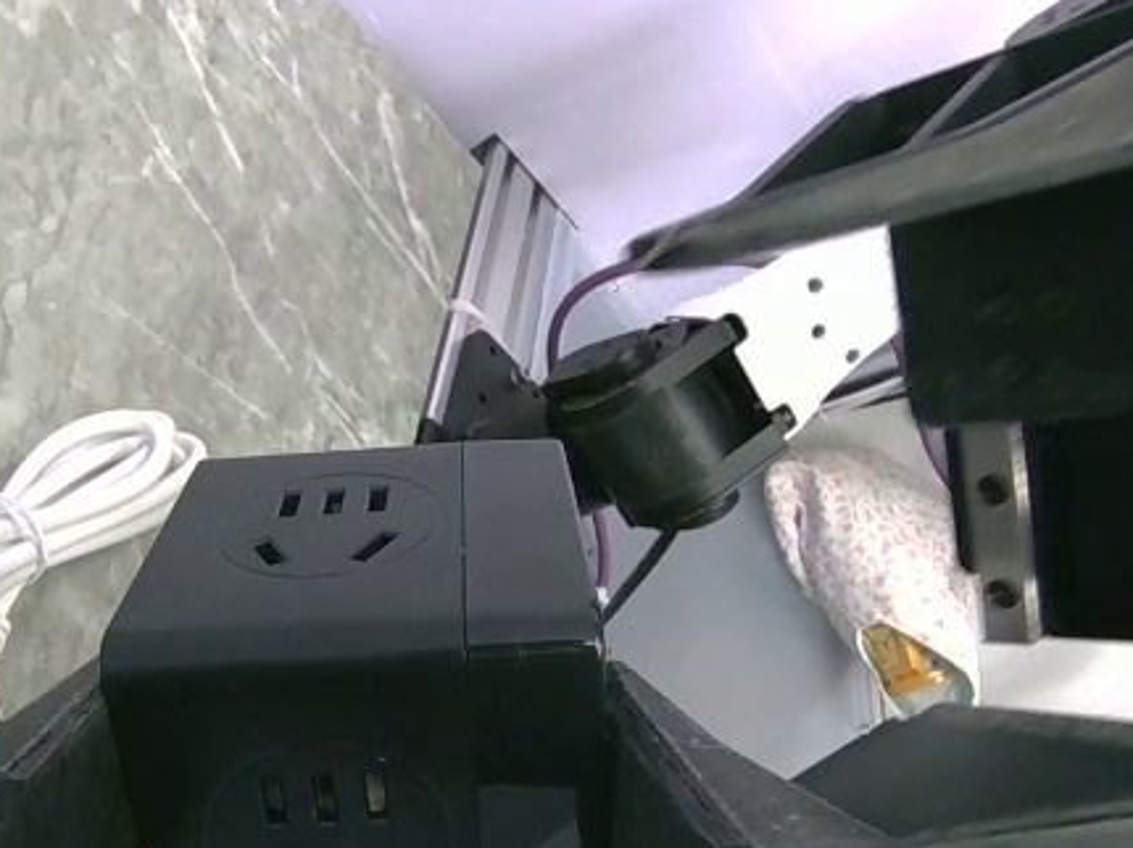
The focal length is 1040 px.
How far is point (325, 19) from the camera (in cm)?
58.6
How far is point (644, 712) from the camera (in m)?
0.118
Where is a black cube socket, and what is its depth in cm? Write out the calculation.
Location: (346, 691)
Edge pixels: (115, 736), (601, 700)
Size in the image = sqrt((601 - 115)**2 + (736 - 700)**2) = 487 px
True size ~ 5.7 cm
Distance from the camera = focal length * true size / size in the image = 1040 * 5.7 / 487 = 12.2 cm
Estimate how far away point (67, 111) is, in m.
0.414
